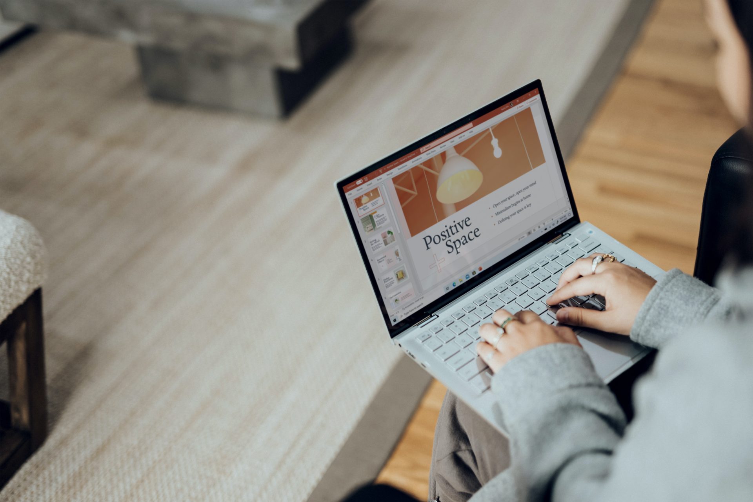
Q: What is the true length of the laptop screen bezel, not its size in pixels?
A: Around 11.9 inches
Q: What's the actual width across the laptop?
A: Around 12.5 inches
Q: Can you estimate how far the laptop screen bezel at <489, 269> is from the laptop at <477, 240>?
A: Around 1.7 inches
